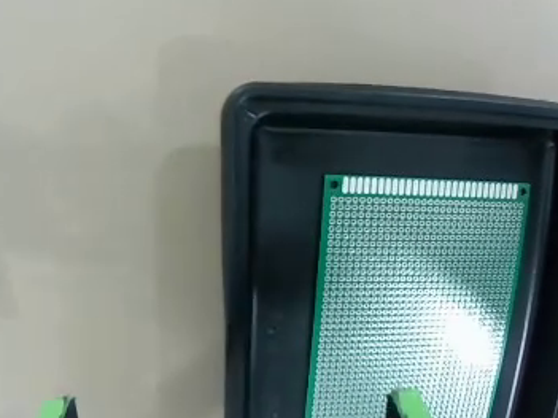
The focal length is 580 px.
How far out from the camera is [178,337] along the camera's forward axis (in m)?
0.195

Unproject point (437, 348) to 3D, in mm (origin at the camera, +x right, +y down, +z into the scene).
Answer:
(62, 53, 210)

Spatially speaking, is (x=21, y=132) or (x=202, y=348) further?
(x=202, y=348)

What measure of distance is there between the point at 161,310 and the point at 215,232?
0.109 ft

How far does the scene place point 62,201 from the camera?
180 millimetres

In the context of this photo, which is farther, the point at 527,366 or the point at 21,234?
the point at 527,366

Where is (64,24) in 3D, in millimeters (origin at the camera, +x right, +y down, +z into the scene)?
(-68, -60, 169)

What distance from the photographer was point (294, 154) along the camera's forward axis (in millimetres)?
187

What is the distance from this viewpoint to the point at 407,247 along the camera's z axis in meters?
0.200

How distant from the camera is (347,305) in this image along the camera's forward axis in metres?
0.200

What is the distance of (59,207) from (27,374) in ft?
0.212

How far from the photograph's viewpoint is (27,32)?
168 millimetres

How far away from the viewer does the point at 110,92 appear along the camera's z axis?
17.6 centimetres

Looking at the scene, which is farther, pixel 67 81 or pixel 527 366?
pixel 527 366

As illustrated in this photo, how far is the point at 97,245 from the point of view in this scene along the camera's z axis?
0.606ft

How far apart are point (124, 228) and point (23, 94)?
5.6cm

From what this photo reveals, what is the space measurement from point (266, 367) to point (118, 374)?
5.4 centimetres

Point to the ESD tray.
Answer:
(256, 318)
